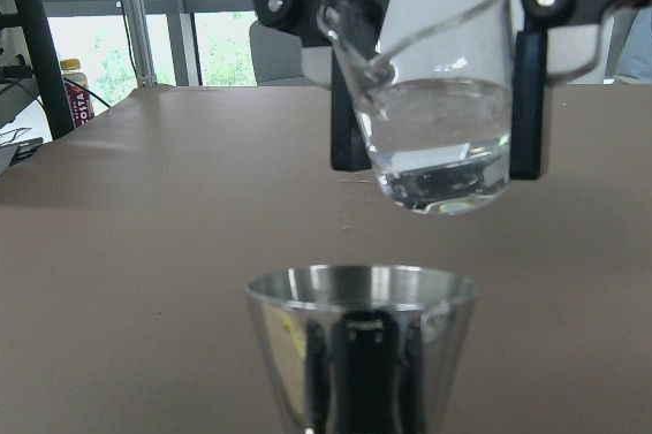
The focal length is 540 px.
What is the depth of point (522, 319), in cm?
42.7
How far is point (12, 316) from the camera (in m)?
0.456
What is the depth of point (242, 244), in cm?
55.0
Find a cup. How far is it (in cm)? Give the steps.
Pixel: (415, 22)
Opposite edges: (342, 73), (510, 79)
Apparent span = sqrt((510 - 342)**2 + (79 - 73)**2) = 168 px
Real span ~ 4.3 cm
Distance = focal length * real span / apparent span = 540 * 4.3 / 168 = 13.8 cm
